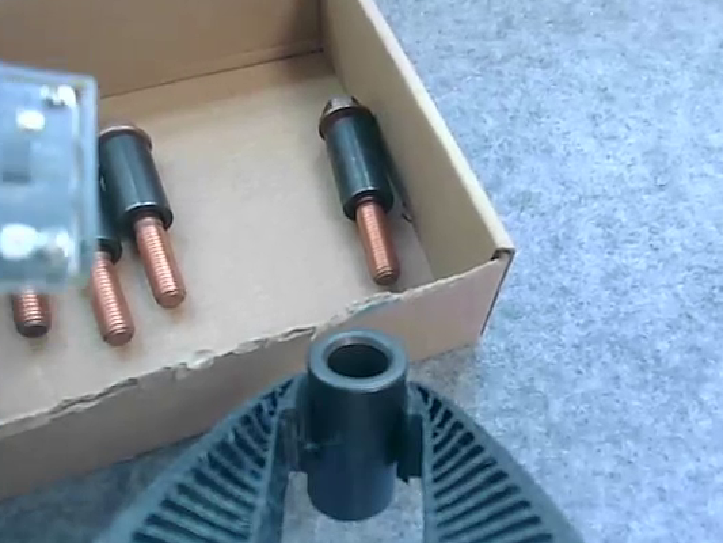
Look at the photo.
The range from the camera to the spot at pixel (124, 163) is 0.21 metres.
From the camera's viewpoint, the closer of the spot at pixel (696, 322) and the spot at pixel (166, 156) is the spot at pixel (696, 322).
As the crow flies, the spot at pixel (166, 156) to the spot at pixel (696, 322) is 0.20 metres.
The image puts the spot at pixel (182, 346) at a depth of 0.20 metres.
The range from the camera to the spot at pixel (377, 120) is 0.22 metres.
